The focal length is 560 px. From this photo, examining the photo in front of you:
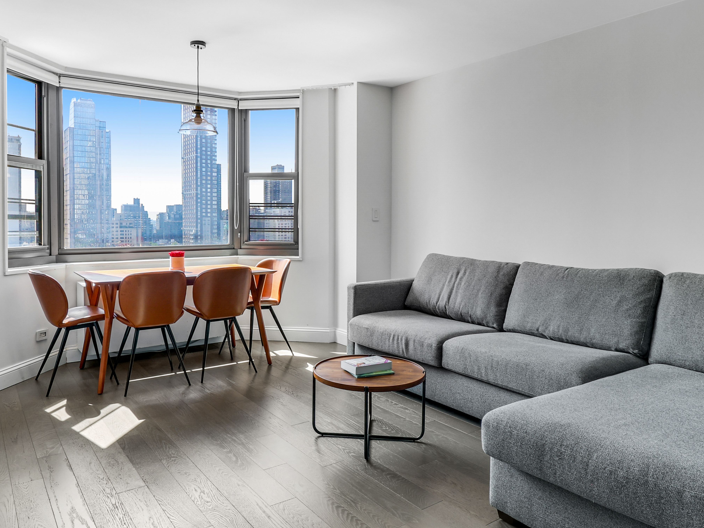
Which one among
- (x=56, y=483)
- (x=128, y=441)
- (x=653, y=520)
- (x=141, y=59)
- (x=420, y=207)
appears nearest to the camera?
(x=653, y=520)

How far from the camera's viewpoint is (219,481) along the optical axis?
2.57 metres

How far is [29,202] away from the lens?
4.26m

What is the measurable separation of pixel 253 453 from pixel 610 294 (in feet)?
7.29

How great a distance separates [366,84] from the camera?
515 centimetres

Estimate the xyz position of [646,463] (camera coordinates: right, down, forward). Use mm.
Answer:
(920, 626, 1854)

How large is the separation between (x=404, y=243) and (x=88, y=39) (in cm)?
312

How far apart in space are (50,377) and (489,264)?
11.2 feet

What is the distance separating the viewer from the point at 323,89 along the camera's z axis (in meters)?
5.27

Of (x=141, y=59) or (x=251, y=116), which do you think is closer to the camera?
(x=141, y=59)

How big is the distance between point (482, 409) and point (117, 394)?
7.95 ft

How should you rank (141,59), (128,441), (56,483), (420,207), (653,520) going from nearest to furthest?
(653,520) → (56,483) → (128,441) → (141,59) → (420,207)

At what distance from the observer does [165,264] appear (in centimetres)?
502

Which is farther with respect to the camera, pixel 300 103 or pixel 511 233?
pixel 300 103

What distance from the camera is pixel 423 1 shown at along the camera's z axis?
3.22 metres

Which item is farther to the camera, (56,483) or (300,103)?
(300,103)

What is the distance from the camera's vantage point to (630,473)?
186 cm

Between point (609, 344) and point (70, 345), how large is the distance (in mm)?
3991

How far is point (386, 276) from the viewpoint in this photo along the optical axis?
545 cm

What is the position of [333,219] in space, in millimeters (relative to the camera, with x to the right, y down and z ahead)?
(-200, -437, 5408)

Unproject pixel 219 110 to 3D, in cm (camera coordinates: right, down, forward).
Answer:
(-137, -158, 555)

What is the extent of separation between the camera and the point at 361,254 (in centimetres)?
519

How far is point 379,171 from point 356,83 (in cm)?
84
